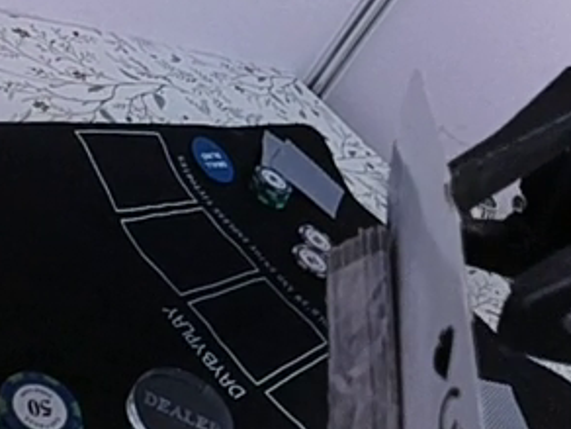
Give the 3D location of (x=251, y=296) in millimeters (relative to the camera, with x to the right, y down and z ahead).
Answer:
(-25, 59, 479)

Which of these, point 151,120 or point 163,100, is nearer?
point 151,120

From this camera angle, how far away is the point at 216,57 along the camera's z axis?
854mm

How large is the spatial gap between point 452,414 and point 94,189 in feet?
1.326

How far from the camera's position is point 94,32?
0.695 metres

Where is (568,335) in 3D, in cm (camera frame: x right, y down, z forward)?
(6.1, 2.7, 13.4)

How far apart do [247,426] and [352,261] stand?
29.2cm

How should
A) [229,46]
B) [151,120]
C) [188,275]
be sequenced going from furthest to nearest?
[229,46] → [151,120] → [188,275]

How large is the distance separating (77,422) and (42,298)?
0.306 feet

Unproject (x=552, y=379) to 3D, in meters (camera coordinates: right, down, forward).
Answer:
(0.269, 0.170, 0.628)

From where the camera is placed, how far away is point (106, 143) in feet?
1.605

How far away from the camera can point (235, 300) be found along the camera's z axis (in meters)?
0.463

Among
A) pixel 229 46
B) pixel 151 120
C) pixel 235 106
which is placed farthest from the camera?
pixel 229 46

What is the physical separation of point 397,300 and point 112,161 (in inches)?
16.27

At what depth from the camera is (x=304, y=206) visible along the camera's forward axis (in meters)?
0.649

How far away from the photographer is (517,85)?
86.8 cm

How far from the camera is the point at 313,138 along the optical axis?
751 millimetres

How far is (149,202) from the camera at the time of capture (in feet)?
1.606

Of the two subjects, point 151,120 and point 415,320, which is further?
point 151,120

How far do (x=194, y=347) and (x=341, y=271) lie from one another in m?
0.309

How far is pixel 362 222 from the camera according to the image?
699mm

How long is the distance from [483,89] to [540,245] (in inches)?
29.96

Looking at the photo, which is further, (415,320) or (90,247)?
(90,247)
